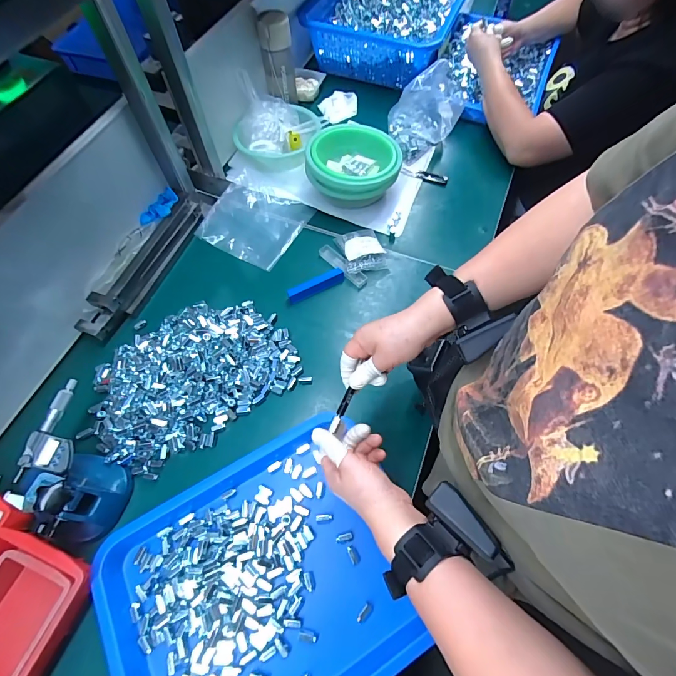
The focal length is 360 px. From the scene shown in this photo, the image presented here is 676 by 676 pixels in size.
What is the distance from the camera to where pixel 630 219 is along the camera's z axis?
0.719ft

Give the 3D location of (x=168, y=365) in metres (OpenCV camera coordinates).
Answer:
(-0.266, 0.043, 0.573)

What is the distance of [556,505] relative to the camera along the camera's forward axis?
19.6 centimetres

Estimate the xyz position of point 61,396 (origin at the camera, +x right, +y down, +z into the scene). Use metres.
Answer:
(-0.372, 0.079, 0.490)

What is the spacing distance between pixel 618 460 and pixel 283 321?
52.6cm

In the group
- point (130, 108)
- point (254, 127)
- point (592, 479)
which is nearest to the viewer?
point (592, 479)

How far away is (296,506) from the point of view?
506mm

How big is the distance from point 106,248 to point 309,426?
18.10 inches

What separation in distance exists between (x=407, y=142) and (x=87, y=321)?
749 millimetres

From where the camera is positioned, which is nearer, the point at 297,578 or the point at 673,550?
the point at 673,550

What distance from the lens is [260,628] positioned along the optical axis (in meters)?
0.446

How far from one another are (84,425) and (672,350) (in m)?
0.688

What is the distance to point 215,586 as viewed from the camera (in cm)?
45.7

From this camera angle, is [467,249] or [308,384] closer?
[308,384]

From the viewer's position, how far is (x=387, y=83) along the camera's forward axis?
0.938 metres

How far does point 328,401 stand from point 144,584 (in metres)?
0.339

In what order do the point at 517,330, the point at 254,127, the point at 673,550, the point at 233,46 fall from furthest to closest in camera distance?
the point at 254,127
the point at 233,46
the point at 517,330
the point at 673,550

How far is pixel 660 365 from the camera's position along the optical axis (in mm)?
181

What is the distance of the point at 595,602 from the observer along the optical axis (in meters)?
0.188

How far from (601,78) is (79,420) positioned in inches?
43.78

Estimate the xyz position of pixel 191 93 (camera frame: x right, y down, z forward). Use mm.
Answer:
(-265, -444, 661)

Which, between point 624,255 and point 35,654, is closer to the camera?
point 624,255

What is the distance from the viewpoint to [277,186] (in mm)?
785
